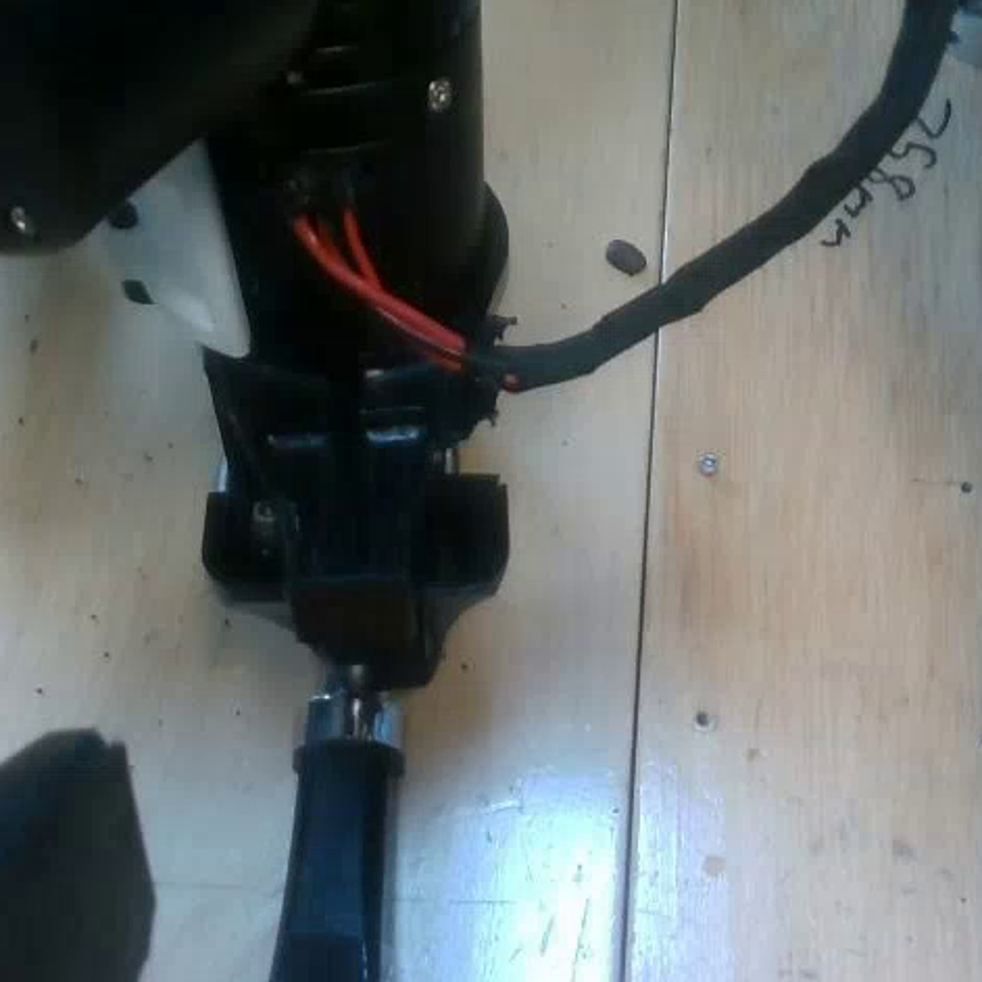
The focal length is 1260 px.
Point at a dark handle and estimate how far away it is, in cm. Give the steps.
Location: (328, 941)
Edges: (291, 857), (384, 868)
Size in pixels = sqrt((384 - 291)**2 + (868 - 857)**2) = 94 px
Actual size ~ 2.1 cm
Depth = focal length * actual size / size in pixels = 1260 * 2.1 / 94 = 28.1 cm
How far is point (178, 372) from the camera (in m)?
0.358
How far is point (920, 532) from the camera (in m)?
0.338
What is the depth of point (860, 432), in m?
0.350
